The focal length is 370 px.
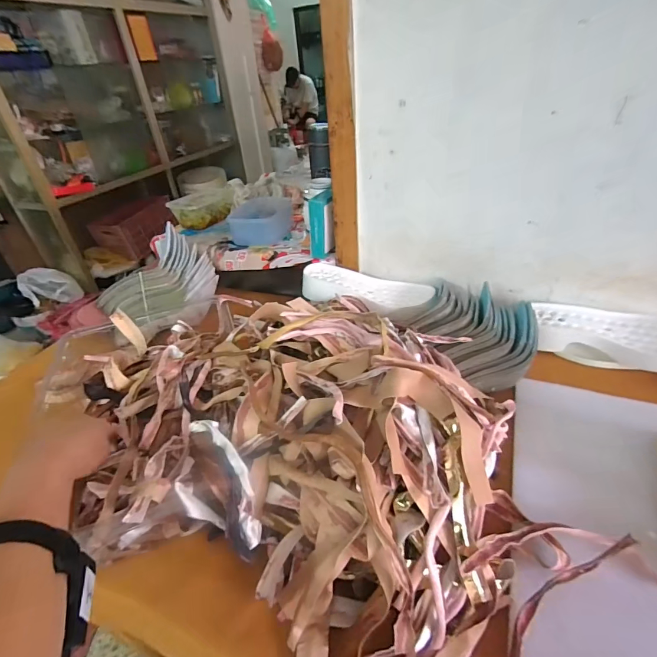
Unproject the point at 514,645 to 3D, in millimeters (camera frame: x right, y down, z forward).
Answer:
(160, 273, 321)

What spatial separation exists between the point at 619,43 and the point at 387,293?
17.89 inches

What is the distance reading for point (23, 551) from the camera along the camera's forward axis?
255 mm

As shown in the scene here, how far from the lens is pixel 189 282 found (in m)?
0.769

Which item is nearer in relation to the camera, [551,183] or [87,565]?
[87,565]

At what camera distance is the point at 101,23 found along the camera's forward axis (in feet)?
5.819

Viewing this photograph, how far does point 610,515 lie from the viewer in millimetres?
403

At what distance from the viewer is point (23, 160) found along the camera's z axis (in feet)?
5.273

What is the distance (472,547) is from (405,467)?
0.084 metres

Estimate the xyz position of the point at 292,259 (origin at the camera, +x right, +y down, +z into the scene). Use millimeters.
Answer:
(-74, -140, 762)

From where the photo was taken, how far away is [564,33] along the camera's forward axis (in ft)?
1.554

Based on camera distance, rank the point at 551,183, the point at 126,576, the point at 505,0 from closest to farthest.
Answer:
the point at 126,576, the point at 505,0, the point at 551,183

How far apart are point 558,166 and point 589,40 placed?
0.146m

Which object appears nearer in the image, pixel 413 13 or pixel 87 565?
pixel 87 565

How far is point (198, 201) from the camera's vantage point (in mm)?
957

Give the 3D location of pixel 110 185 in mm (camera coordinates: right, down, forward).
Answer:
(-1136, -746, 1945)

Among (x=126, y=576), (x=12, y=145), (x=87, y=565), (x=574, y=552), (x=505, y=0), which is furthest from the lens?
(x=12, y=145)

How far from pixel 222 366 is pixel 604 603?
0.474 metres

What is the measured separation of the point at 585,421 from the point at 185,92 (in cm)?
278.8

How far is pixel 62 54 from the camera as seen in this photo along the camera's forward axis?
167.7 centimetres

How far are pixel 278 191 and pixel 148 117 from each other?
159.7 cm

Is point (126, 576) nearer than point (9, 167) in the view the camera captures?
Yes

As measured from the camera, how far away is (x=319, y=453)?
0.372m
